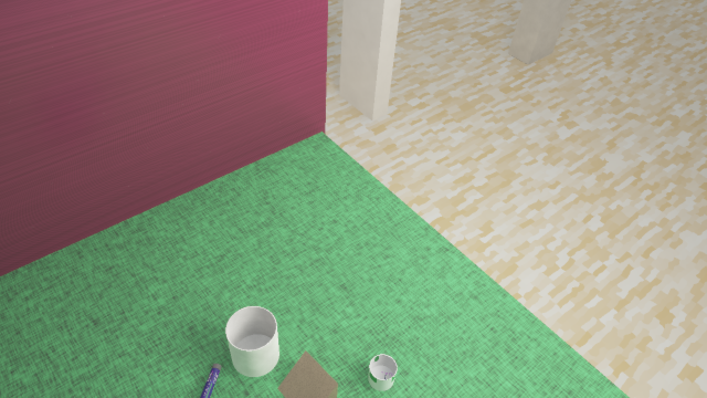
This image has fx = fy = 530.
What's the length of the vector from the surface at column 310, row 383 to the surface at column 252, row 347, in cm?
around 14.5 cm
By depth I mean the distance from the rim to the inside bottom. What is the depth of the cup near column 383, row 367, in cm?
around 3.9 cm
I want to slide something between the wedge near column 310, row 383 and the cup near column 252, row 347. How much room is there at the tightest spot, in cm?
around 3.5 cm
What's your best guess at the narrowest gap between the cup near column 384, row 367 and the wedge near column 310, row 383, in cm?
around 6.4 cm
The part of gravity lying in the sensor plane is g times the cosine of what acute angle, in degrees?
around 46°
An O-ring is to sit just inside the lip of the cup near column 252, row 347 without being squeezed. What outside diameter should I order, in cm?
around 8.6 cm
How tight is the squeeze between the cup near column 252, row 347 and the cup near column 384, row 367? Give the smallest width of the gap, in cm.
around 17.0 cm
